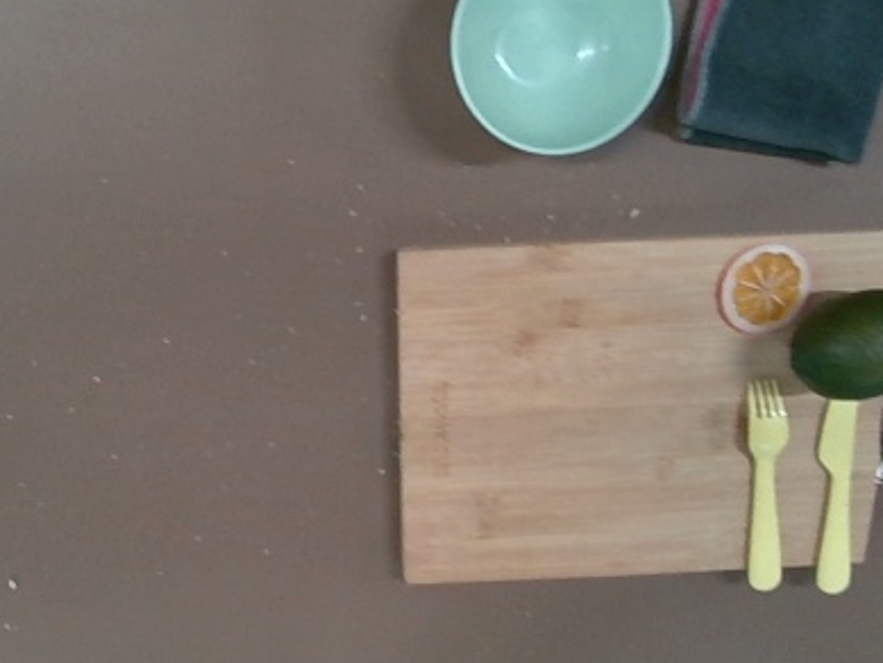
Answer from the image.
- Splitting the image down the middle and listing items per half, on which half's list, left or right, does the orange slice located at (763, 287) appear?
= right
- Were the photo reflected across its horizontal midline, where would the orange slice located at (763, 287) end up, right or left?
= right
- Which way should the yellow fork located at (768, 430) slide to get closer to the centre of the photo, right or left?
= left
